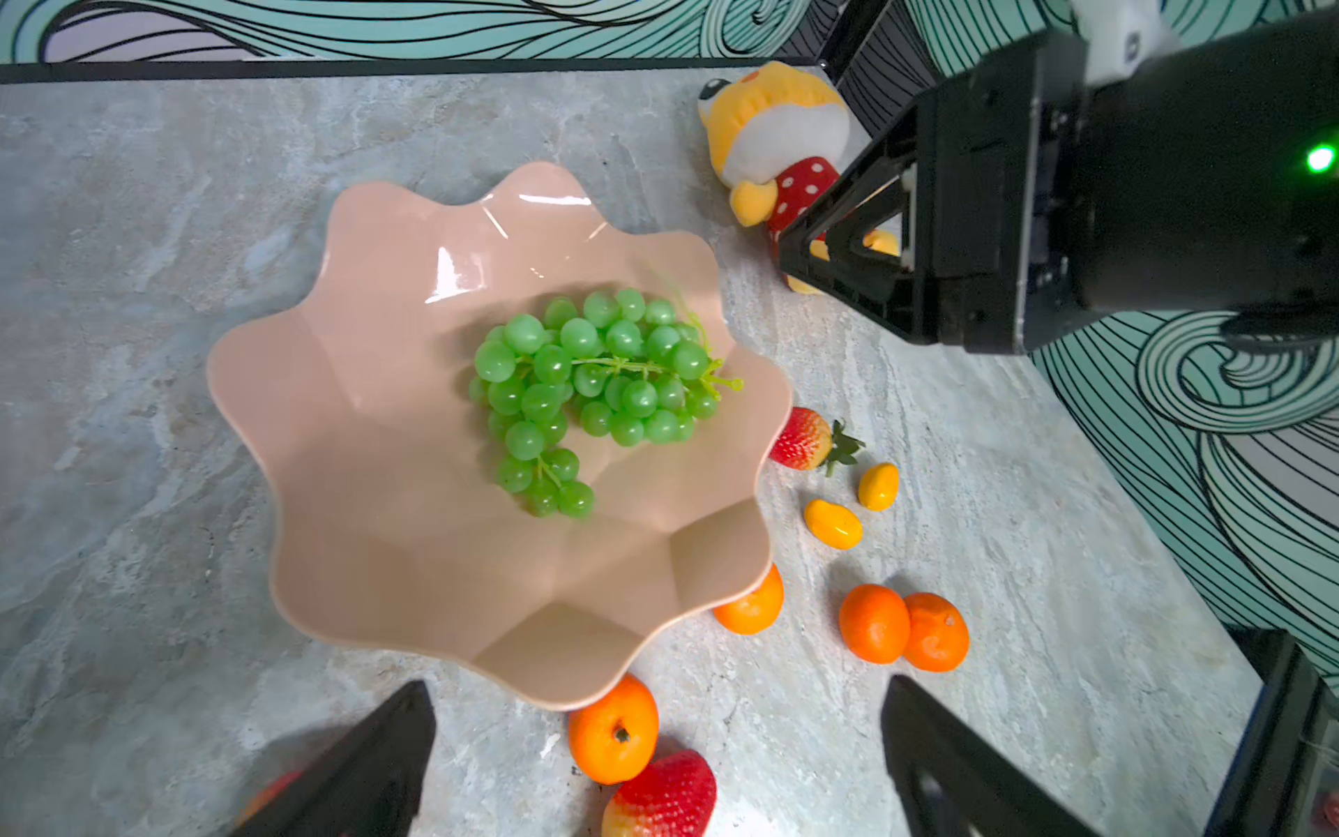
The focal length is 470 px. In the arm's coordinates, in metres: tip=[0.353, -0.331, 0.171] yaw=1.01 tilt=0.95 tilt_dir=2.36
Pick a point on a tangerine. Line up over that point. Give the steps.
Tangerine: pixel (616, 727)
Spot straight below the gripper: (581, 689)
Error right in the picture ≈ 0.023 m
Error up in the picture ≈ -0.015 m
Picture right, in the arm's axes = (cos(yaw), sin(yaw)) = (cos(1.01), sin(1.01)) = (0.532, 0.847)
Picture up, in the arm's axes = (-sin(yaw), cos(yaw)) = (-0.847, 0.532)
Move = error right × picture right + error up × picture up = 0.023 × (0.532, 0.847) + (-0.015) × (-0.847, 0.532) = (0.025, 0.012) m
New position = tip + move = (0.353, -0.331) + (0.025, 0.012) = (0.378, -0.319) m
Distance to move = √(0.025² + 0.012²) = 0.028 m
Already lined up (within 0.02 m)? 0.028 ≥ 0.02, so no
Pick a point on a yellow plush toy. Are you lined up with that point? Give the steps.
Yellow plush toy: pixel (778, 117)
Spot straight below the gripper: (581, 689)
Error right in the picture ≈ 0.123 m
Error up in the picture ≈ 0.353 m
Picture right, in the arm's axes = (cos(yaw), sin(yaw)) = (cos(1.01), sin(1.01)) = (0.532, 0.847)
Picture up, in the arm's axes = (-sin(yaw), cos(yaw)) = (-0.847, 0.532)
Move = error right × picture right + error up × picture up = 0.123 × (0.532, 0.847) + 0.353 × (-0.847, 0.532) = (-0.234, 0.292) m
New position = tip + move = (0.353, -0.331) + (-0.234, 0.292) = (0.119, -0.039) m
Distance to move = √((-0.234)² + 0.292²) = 0.374 m
Lined up (within 0.02 m)? 0.374 ≥ 0.02, so no
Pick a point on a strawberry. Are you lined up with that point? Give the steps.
Strawberry: pixel (662, 803)
Spot straight below the gripper: (581, 689)
Error right in the picture ≈ 0.045 m
Error up in the picture ≈ -0.044 m
Picture right, in the arm's axes = (cos(yaw), sin(yaw)) = (cos(1.01), sin(1.01)) = (0.532, 0.847)
Picture up, in the arm's axes = (-sin(yaw), cos(yaw)) = (-0.847, 0.532)
Move = error right × picture right + error up × picture up = 0.045 × (0.532, 0.847) + (-0.044) × (-0.847, 0.532) = (0.061, 0.015) m
New position = tip + move = (0.353, -0.331) + (0.061, 0.015) = (0.414, -0.316) m
Distance to move = √(0.061² + 0.015²) = 0.063 m
Lined up (within 0.02 m)? 0.063 ≥ 0.02, so no
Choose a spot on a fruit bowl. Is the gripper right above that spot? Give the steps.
Fruit bowl: pixel (411, 562)
Spot straight below the gripper: (581, 689)
Error right in the picture ≈ -0.071 m
Error up in the picture ≈ 0.046 m
Picture right, in the arm's axes = (cos(yaw), sin(yaw)) = (cos(1.01), sin(1.01)) = (0.532, 0.847)
Picture up, in the arm's axes = (-sin(yaw), cos(yaw)) = (-0.847, 0.532)
Move = error right × picture right + error up × picture up = -0.071 × (0.532, 0.847) + 0.046 × (-0.847, 0.532) = (-0.077, -0.036) m
New position = tip + move = (0.353, -0.331) + (-0.077, -0.036) = (0.276, -0.367) m
Distance to move = √((-0.077)² + (-0.036)²) = 0.085 m
Lined up (within 0.02 m)? 0.085 ≥ 0.02, so no
